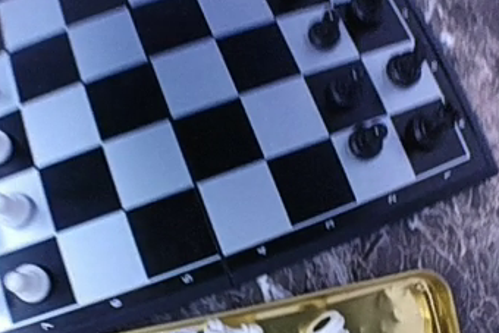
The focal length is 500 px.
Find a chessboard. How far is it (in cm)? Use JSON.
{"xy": [201, 91], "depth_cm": 22.4}
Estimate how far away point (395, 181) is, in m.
0.214
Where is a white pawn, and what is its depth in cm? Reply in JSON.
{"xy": [30, 282], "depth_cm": 20.0}
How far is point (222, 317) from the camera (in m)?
0.206
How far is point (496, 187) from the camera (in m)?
0.228
